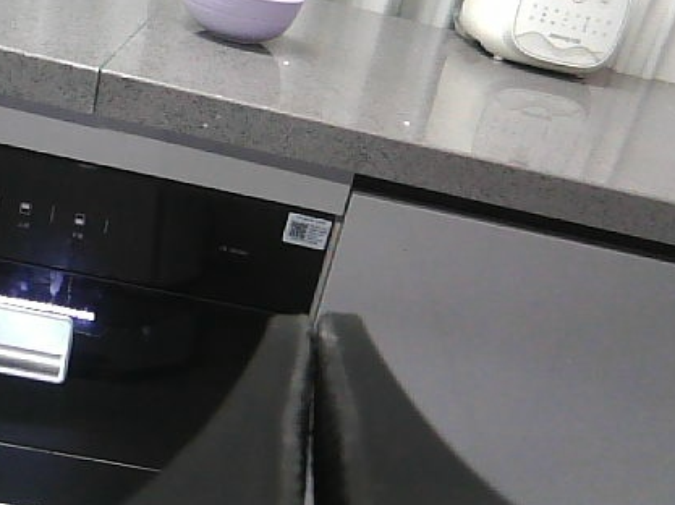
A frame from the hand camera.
Can you measure pixel (622, 50) to pixel (389, 254)?
A: 76.9 cm
B: 127.7 cm
-> A: 76.9 cm
Can you measure pixel (191, 395) to pixel (89, 125)?
A: 29.6 cm
B: 16.0 cm
-> A: 29.6 cm
Say the depth of pixel (389, 254).
A: 25.9 cm
B: 44.2 cm
C: 75.4 cm
D: 128.5 cm
-> C: 75.4 cm
Is pixel (206, 248) less than 90 cm away from where the picture was taken?
A: No
B: Yes
-> B: Yes
